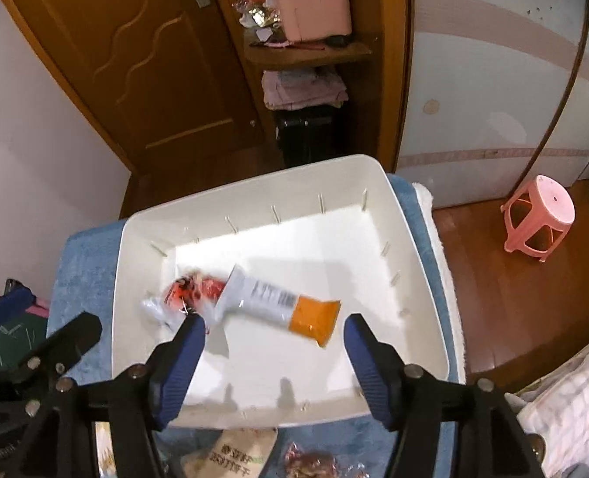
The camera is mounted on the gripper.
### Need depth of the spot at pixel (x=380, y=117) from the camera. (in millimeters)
582 millimeters.

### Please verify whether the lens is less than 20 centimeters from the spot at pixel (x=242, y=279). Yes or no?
No.

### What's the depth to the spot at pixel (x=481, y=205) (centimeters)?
100.9 centimeters.

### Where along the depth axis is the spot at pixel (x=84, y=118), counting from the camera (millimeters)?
920 millimeters.

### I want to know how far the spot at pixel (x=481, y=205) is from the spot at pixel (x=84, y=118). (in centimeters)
195.4 centimeters.

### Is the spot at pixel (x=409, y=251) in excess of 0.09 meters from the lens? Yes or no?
Yes.

